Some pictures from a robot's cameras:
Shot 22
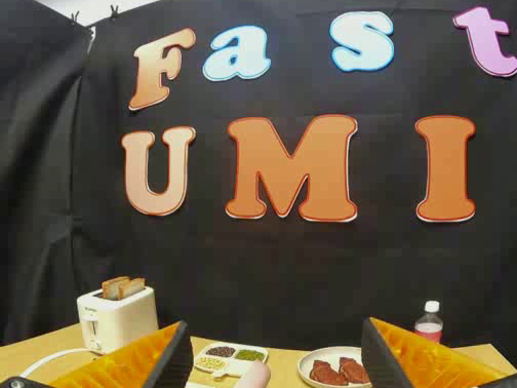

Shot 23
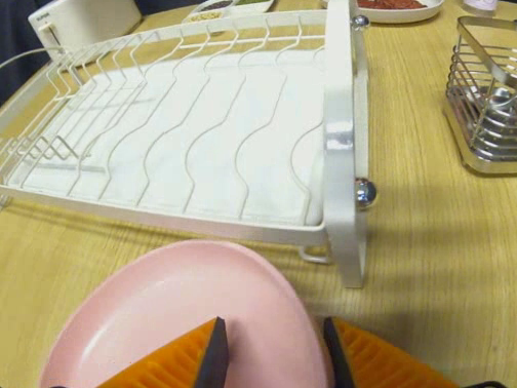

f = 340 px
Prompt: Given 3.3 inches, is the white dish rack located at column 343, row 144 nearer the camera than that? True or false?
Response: false

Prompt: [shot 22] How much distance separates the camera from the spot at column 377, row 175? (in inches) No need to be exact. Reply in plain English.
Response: I'd say 30 inches.

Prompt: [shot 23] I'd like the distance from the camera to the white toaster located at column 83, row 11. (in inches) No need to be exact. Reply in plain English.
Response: 16 inches, roughly.

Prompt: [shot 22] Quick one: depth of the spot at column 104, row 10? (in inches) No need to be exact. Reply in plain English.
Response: About 47 inches from the camera.

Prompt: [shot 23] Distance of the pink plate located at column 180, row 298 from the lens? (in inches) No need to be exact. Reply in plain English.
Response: Depth: 7 inches.

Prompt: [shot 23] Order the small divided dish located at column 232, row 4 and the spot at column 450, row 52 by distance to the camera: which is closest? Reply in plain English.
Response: The spot at column 450, row 52 is closest.

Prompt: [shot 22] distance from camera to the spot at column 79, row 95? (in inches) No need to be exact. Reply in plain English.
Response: The camera is 45 inches from the spot at column 79, row 95.

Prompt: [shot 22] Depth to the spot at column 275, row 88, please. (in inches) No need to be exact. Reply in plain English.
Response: It's about 35 inches away.

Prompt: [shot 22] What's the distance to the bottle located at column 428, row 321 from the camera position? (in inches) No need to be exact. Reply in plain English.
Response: 22 inches.

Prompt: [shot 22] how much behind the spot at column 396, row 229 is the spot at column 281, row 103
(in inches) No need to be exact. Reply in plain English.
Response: The gap is 5 inches.

